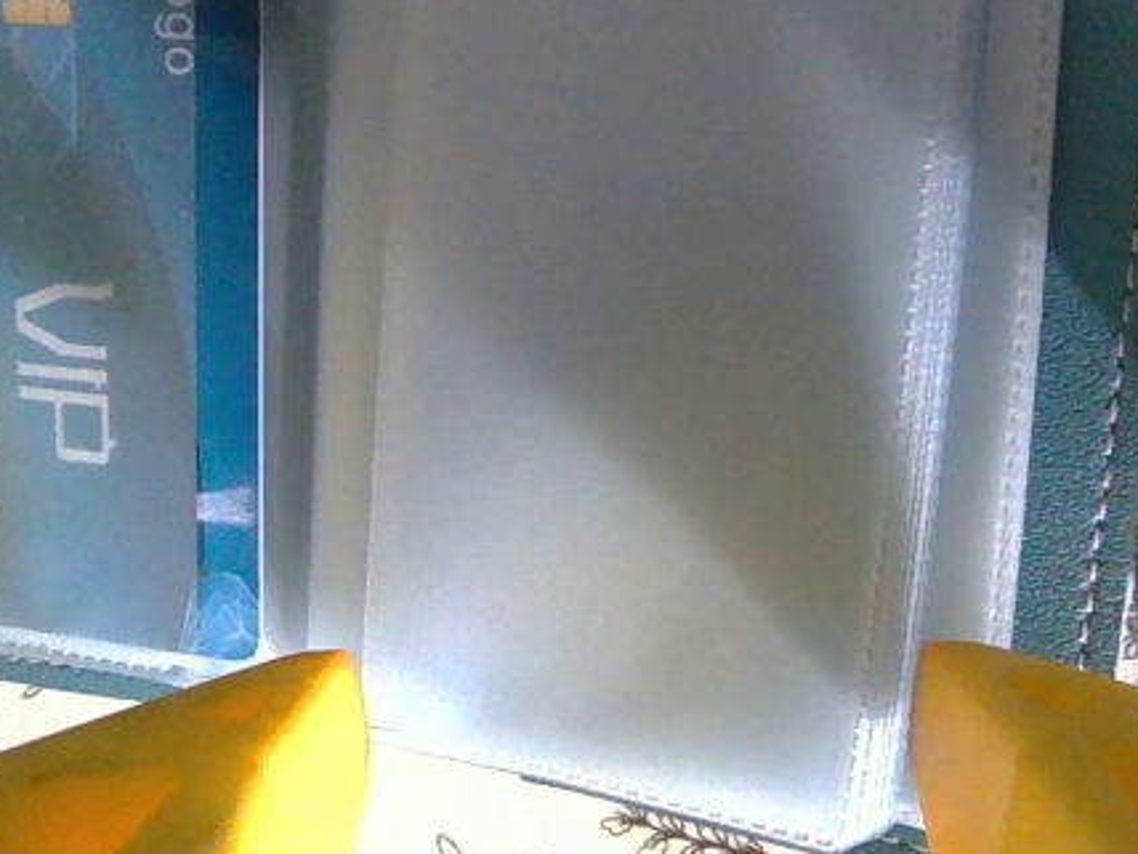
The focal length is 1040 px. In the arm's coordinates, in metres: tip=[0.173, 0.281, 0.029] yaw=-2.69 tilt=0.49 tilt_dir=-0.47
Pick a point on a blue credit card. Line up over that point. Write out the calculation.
Blue credit card: pixel (22, 200)
Where the gripper would land: (665, 669)
Gap right in the picture ≈ -0.070 m
Gap up in the picture ≈ 0.047 m
Picture right, in the arm's axes = (cos(yaw), sin(yaw)) = (cos(-2.69), sin(-2.69)) = (-0.900, -0.436)
Picture up, in the arm's axes = (-sin(yaw), cos(yaw)) = (0.436, -0.900)
Move = gap right * picture right + gap up * picture up = -0.070 * (-0.900, -0.436) + 0.047 * (0.436, -0.900) = (0.083, -0.012) m
New position = tip + move = (0.173, 0.281) + (0.083, -0.012) = (0.256, 0.269) m
Distance to move = sqrt(0.083^2 + (-0.012)^2) = 0.084 m
Already lined up (within 0.02 m)? 0.084 >= 0.02, so no
